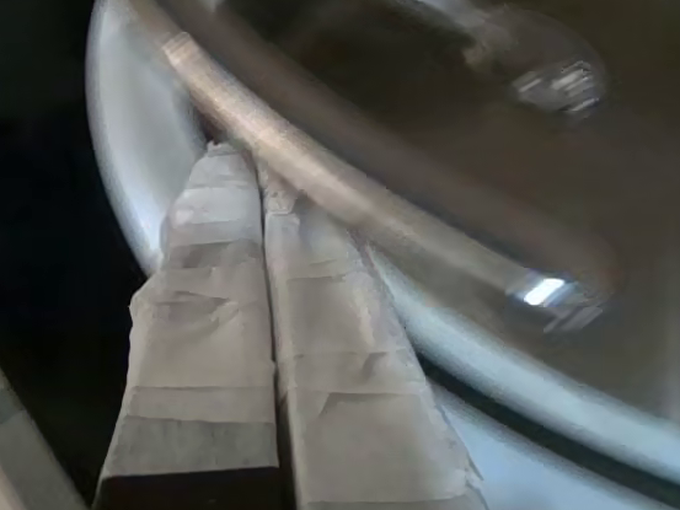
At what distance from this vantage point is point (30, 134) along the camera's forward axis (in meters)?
0.340

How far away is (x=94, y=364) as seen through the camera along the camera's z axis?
273 millimetres

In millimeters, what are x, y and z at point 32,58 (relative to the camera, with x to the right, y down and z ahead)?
(-153, -98, 372)

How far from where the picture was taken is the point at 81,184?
32.4cm

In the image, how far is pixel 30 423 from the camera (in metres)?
0.258

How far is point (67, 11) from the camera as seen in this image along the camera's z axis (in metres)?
0.396

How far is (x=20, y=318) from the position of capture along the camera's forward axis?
28.2 centimetres

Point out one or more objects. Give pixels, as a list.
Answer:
- handle [360,194]

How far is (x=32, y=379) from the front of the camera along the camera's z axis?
268 millimetres

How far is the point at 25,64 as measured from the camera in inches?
14.51
